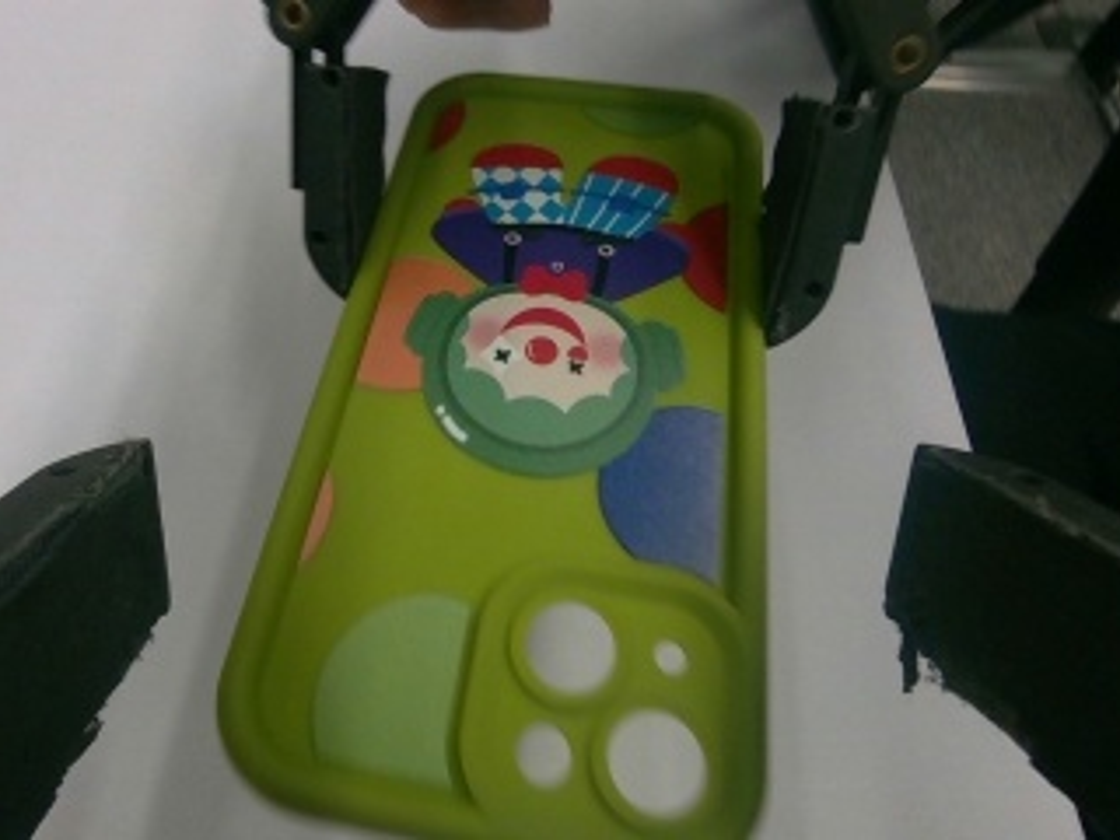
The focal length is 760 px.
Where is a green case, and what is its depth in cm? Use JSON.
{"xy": [498, 673], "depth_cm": 8.8}
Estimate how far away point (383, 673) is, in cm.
9.0
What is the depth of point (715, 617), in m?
0.089
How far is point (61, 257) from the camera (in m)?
0.250
